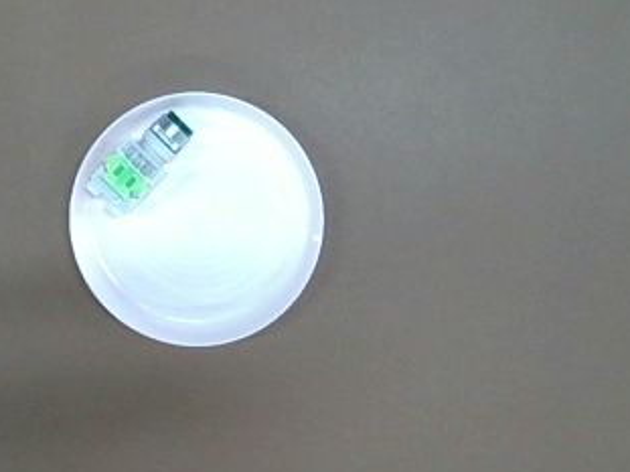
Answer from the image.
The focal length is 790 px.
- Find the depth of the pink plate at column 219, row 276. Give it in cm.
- Somewhere near 58.1 centimeters.
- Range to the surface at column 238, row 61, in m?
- Around 0.572 meters.
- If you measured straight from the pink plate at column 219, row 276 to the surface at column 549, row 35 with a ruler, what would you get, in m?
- Estimated: 0.299 meters.
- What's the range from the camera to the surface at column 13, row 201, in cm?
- Somewhere near 56.5 centimeters.
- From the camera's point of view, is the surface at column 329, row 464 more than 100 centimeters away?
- No
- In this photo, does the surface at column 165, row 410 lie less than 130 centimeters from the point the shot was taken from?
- Yes
